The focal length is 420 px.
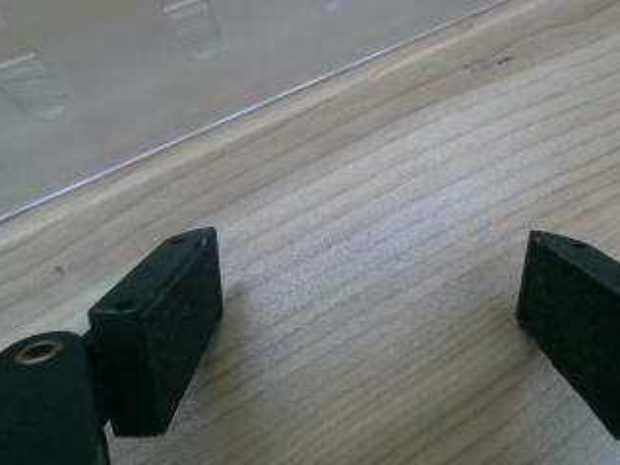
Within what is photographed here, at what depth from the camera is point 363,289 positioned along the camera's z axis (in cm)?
14.7

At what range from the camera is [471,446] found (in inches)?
4.84

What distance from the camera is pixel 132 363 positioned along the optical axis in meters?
0.07

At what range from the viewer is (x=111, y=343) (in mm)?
68

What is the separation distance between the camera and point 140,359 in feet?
0.23
